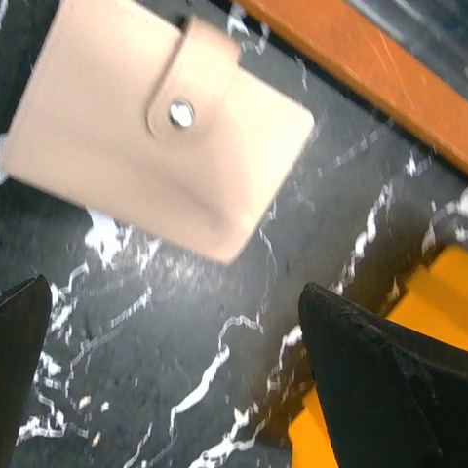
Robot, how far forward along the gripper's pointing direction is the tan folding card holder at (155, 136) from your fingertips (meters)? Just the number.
0.049
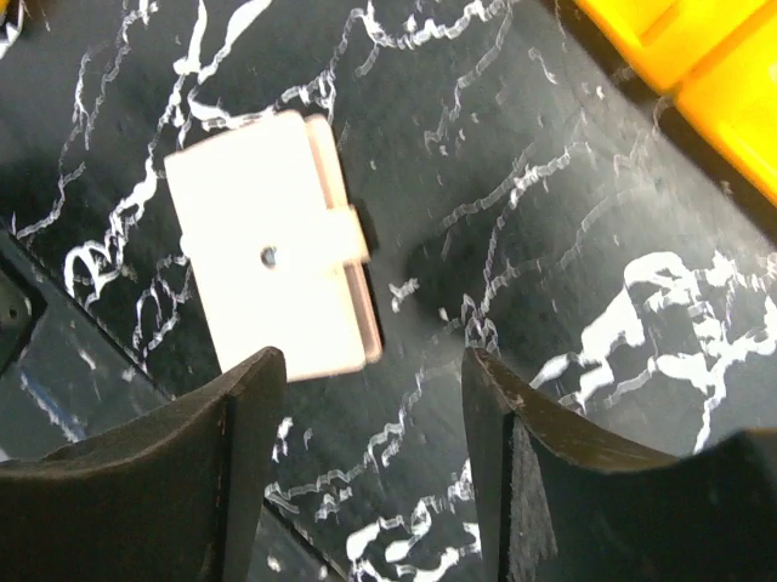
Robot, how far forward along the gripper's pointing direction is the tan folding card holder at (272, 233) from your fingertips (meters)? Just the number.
0.094
